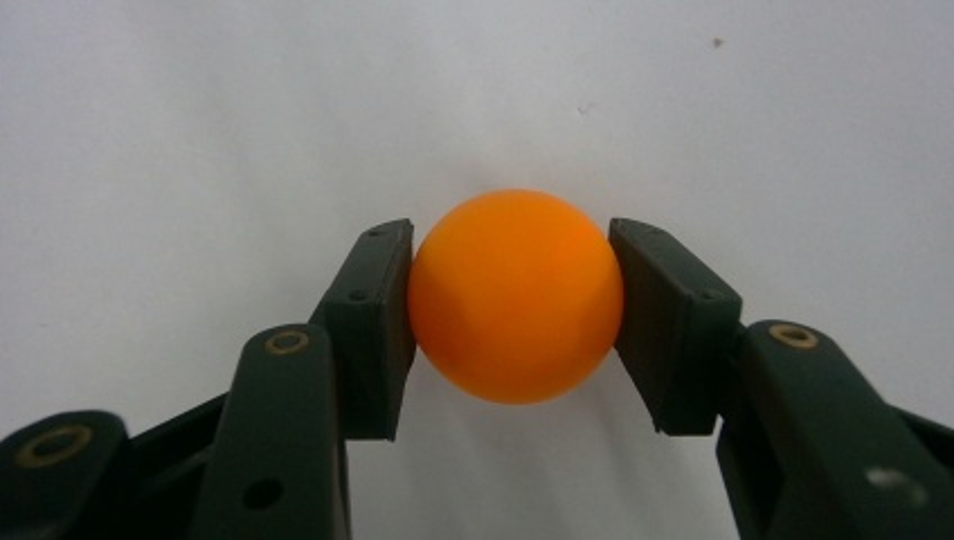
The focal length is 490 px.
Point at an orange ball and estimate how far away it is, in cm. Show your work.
Position in the image: (514, 284)
Edge pixels: (440, 221), (591, 372)
Apparent size = sqrt((591 - 440)^2 + (372 - 221)^2) = 214 px
True size: about 4.0 cm
Distance = focal length * true size / apparent size = 490 * 4.0 / 214 = 9.2 cm
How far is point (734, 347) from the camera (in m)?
0.075
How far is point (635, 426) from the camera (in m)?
0.121
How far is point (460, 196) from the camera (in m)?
0.127
